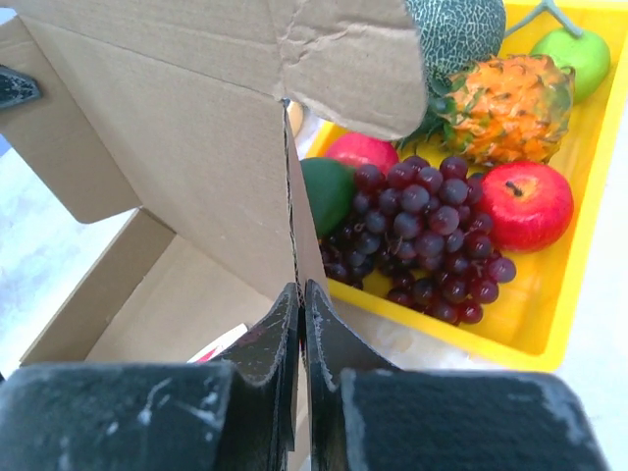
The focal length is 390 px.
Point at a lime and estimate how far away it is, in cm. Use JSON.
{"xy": [585, 53], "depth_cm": 34.5}
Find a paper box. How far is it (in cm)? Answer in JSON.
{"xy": [158, 118], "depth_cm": 20.5}
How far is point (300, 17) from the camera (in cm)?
9.4
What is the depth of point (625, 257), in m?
0.323
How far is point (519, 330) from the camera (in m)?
0.313
